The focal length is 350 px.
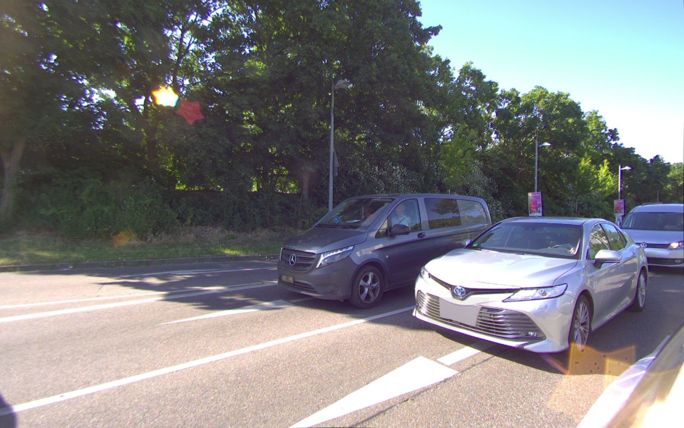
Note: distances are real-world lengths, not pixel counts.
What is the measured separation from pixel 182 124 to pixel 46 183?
23.2 feet

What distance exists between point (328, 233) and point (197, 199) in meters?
9.97

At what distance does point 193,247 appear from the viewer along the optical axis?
11.8m

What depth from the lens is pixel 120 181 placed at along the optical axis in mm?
14863

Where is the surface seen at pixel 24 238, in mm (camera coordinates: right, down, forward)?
(-9382, 833, 10586)

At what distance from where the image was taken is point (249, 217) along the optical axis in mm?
14518

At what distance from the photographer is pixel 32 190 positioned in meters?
13.1

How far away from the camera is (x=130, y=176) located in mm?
14227

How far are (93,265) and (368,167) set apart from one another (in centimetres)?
1404

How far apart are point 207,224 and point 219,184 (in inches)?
76.3

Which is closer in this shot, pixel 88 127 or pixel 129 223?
pixel 129 223

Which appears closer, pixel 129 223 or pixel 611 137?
pixel 129 223

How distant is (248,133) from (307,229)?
7488 millimetres

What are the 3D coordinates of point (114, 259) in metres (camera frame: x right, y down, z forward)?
(-6.03, 1.28, 9.57)

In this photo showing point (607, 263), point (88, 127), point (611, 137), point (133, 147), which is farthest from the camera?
point (611, 137)

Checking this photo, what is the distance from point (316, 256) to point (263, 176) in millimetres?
13924

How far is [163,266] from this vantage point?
9348mm

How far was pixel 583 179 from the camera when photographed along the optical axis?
36077 mm

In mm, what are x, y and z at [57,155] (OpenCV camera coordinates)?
(-11306, -2105, 14286)

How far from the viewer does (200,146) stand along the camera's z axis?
1175cm

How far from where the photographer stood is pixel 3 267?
848cm

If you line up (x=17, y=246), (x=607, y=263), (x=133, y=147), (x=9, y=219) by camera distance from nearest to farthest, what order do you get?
1. (x=607, y=263)
2. (x=17, y=246)
3. (x=9, y=219)
4. (x=133, y=147)

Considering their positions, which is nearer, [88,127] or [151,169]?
[88,127]
